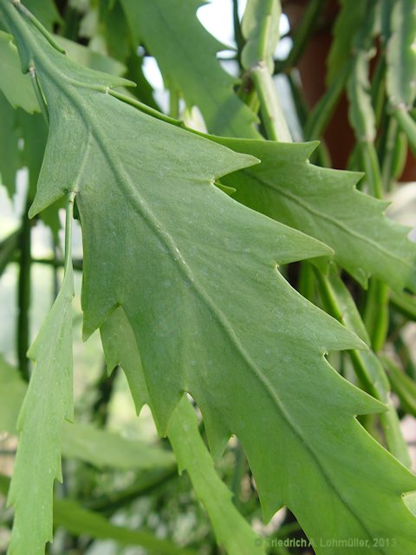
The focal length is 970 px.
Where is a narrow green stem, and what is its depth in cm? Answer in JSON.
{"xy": [24, 294], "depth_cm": 59.2}
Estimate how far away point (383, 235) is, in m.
0.380
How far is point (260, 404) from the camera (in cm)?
29.8
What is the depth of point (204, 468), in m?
0.368
